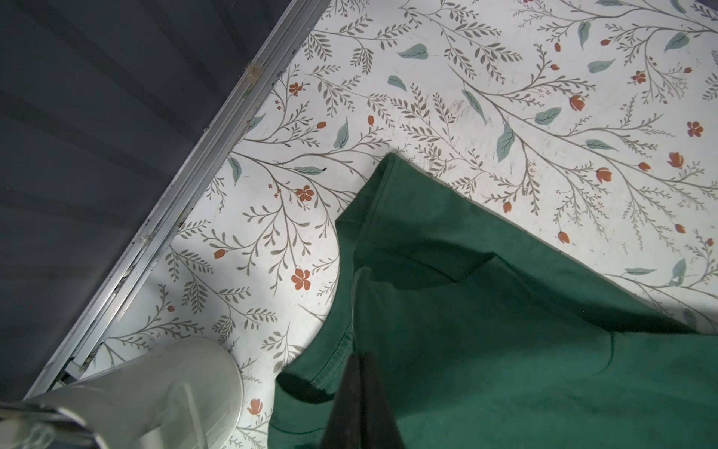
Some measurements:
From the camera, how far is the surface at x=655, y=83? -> 26.0 centimetres
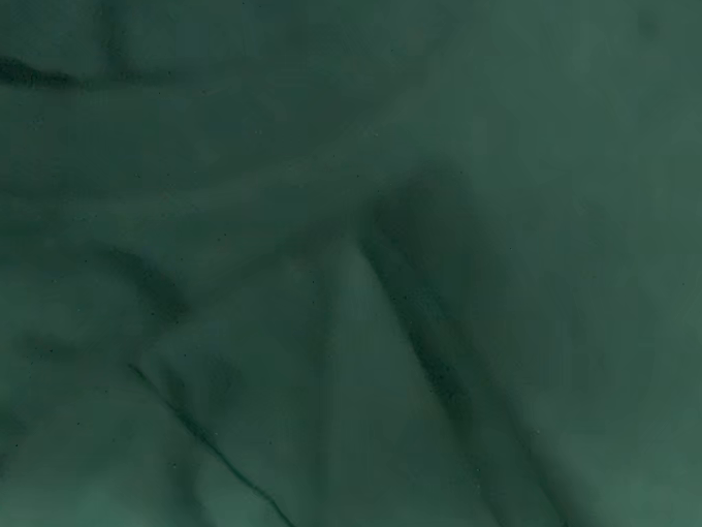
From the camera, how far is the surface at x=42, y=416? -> 19.0 centimetres
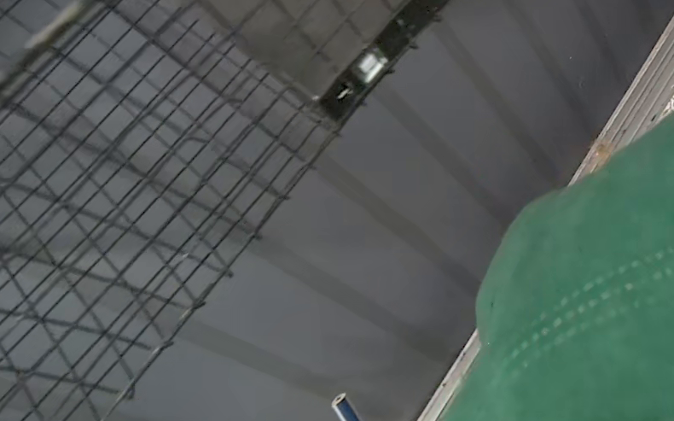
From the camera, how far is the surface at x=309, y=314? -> 41.2 centimetres
